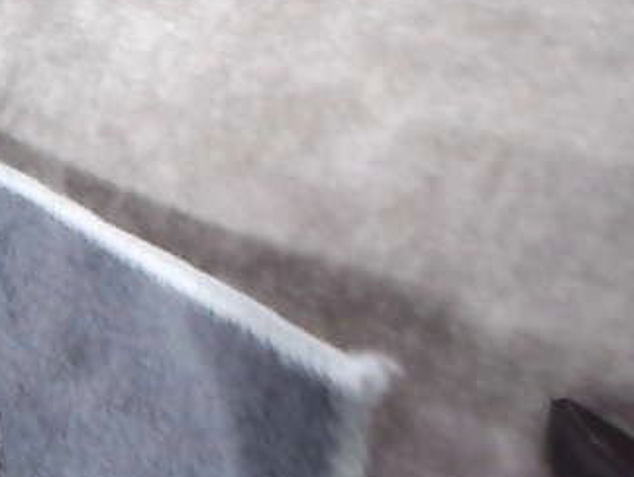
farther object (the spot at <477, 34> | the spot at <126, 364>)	The spot at <126, 364>.
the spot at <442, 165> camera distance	14.9 centimeters.
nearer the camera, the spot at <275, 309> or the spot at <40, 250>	The spot at <275, 309>.
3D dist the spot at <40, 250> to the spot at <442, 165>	10.5 centimeters.
